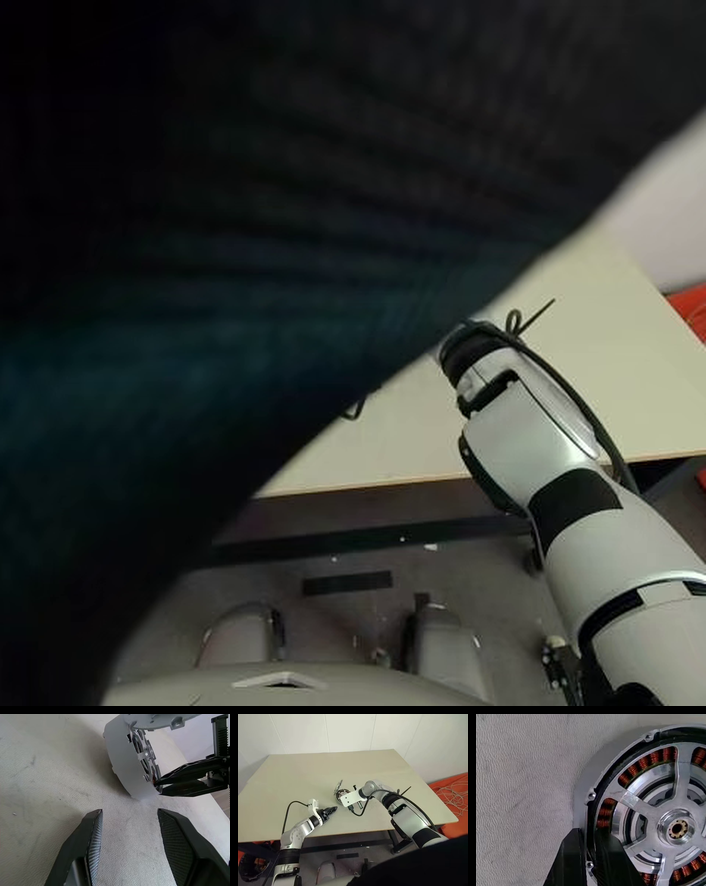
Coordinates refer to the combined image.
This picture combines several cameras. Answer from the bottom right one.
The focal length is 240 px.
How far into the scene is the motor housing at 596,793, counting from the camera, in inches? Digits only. 3.8
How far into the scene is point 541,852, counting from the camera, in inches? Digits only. 4.8
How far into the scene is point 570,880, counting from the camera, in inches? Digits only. 2.7
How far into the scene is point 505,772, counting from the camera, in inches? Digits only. 4.1
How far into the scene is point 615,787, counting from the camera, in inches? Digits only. 3.8
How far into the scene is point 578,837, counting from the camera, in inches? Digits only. 3.5
